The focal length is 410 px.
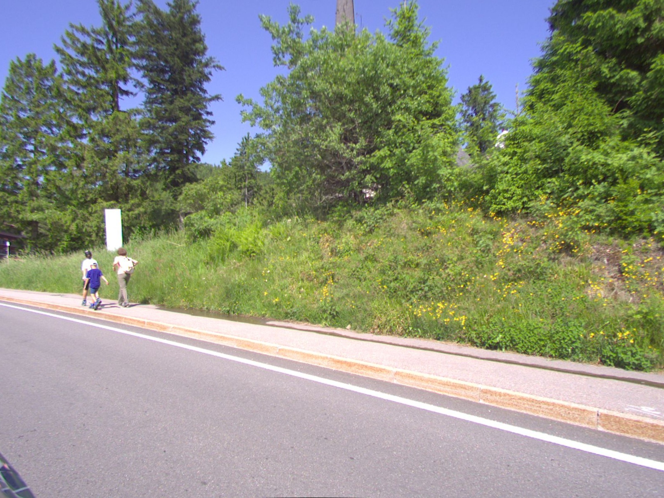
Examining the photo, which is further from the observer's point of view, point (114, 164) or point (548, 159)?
point (114, 164)

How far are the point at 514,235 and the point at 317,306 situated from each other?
441 centimetres

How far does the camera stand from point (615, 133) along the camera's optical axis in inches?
349

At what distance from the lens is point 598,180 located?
830 centimetres

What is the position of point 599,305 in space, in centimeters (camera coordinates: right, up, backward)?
(401, -82, -638)

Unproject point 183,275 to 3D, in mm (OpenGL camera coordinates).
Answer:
(-4589, -809, -12591)

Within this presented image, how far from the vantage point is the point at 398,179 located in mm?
11366

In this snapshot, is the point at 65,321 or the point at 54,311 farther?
the point at 54,311

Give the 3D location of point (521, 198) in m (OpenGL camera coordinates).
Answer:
(4.00, 1.04, -8.93)

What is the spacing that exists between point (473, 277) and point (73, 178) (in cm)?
3192

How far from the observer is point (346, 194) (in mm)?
12429

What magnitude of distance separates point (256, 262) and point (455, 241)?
19.0ft

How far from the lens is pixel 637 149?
28.7 feet

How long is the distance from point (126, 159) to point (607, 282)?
32.3m

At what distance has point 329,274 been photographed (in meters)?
9.87

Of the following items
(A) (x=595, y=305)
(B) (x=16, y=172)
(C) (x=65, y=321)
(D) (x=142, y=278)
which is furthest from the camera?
(B) (x=16, y=172)

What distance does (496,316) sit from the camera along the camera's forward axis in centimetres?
687

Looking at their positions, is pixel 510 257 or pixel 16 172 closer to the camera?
pixel 510 257

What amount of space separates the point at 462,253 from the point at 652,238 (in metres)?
3.00

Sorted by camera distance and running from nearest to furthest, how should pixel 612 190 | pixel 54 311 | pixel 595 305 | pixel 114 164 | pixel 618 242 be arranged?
1. pixel 595 305
2. pixel 618 242
3. pixel 612 190
4. pixel 54 311
5. pixel 114 164

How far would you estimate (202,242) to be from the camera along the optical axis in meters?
14.5

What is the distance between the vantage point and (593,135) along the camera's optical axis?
876 centimetres

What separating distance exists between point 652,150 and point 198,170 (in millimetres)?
28543
